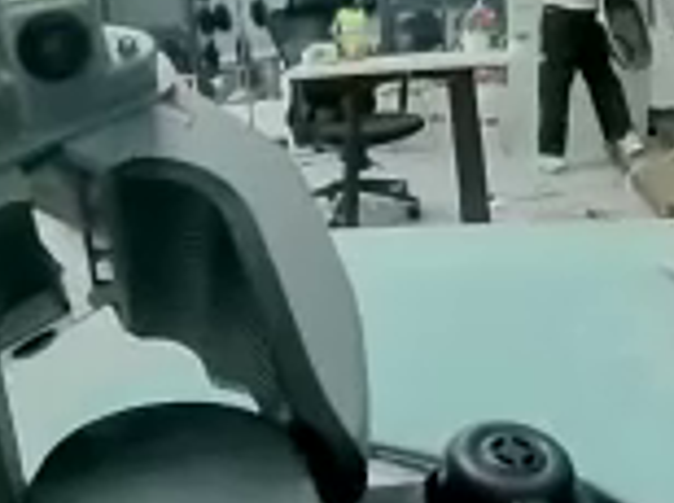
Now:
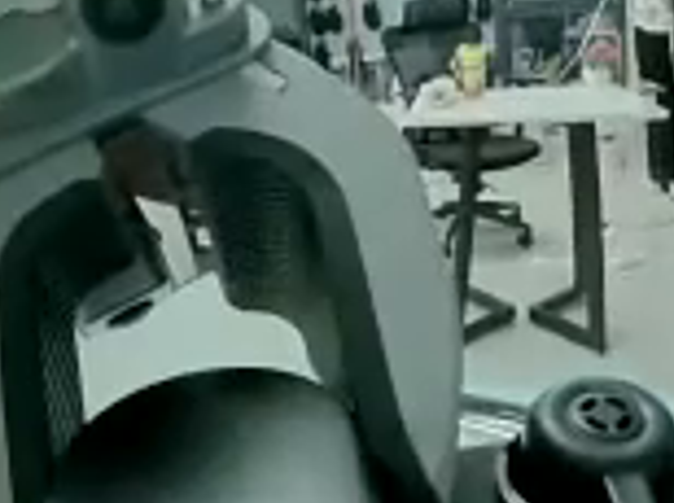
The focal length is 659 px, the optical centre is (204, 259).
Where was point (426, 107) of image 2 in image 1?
[307, 65]
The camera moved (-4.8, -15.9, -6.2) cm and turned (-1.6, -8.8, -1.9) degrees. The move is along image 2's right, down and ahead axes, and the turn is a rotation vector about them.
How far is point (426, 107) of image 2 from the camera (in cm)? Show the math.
Match in image 1: (307, 65)
Lens distortion: too large to triangulate
Depth by eye ≈ 195.2 cm
